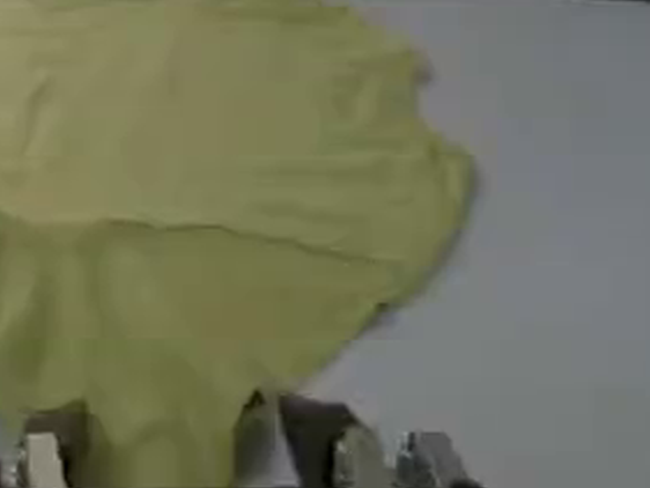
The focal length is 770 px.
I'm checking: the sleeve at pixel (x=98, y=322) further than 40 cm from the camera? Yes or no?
no
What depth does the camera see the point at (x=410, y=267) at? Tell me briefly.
The point at (x=410, y=267) sits 31.6 cm from the camera.
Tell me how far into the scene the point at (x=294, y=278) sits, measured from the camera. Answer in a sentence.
From the lens, the point at (x=294, y=278) is about 29.8 cm away.
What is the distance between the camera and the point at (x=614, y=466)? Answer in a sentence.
The point at (x=614, y=466) lies at roughly 25.0 cm from the camera.
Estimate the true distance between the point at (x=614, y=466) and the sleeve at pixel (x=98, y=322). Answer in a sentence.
The actual distance between the point at (x=614, y=466) and the sleeve at pixel (x=98, y=322) is close to 16.8 cm.
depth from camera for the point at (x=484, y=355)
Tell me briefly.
The point at (x=484, y=355) is at a depth of 28.3 cm.
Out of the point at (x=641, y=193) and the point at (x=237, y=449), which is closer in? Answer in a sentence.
Between the point at (x=641, y=193) and the point at (x=237, y=449), the one more in the foreground is the point at (x=237, y=449).
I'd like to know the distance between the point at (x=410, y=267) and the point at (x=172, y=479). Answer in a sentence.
The distance of the point at (x=410, y=267) from the point at (x=172, y=479) is about 14.2 cm.
